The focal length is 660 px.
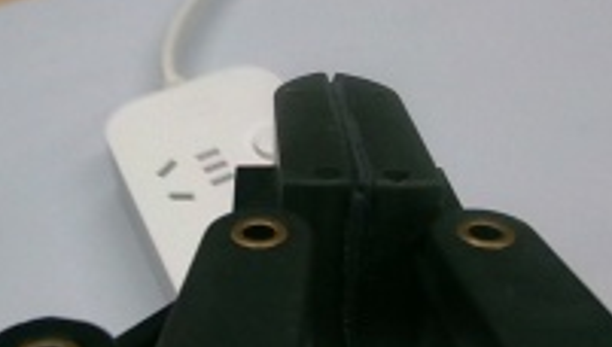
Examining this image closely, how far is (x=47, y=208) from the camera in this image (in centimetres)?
25.1

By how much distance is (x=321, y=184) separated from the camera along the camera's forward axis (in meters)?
0.082

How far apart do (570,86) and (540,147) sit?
4.4 cm

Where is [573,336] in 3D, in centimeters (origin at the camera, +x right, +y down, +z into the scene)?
(2.5, 1.5, 6.2)

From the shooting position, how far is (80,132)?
281 millimetres

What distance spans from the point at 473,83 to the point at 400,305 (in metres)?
0.225

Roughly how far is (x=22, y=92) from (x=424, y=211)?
26.6cm

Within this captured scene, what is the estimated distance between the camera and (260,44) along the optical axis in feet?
1.054

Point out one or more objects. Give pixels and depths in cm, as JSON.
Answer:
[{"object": "power strip", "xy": [193, 168], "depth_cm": 22.0}]

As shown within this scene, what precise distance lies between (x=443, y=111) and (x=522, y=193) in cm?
5.3

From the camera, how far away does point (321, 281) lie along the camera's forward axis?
8.5 cm

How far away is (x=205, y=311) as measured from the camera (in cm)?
6.4

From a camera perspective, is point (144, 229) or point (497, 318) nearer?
point (497, 318)

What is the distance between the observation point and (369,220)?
8.3cm

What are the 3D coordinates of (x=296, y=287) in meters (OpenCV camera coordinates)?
(-0.001, 0.012, 0.068)

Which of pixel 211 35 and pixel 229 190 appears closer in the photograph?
pixel 229 190

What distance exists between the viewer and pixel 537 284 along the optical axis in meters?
0.069

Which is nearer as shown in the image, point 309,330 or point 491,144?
point 309,330
